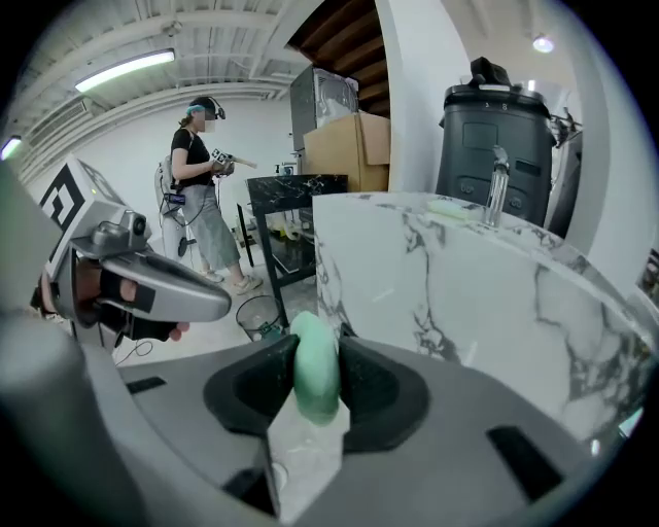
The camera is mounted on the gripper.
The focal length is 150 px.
farther from lens, pixel (316, 363) or pixel (402, 156): pixel (402, 156)
more distant of pixel (245, 134) / pixel (379, 185): pixel (245, 134)
pixel (416, 157) depth estimate: 27 inches
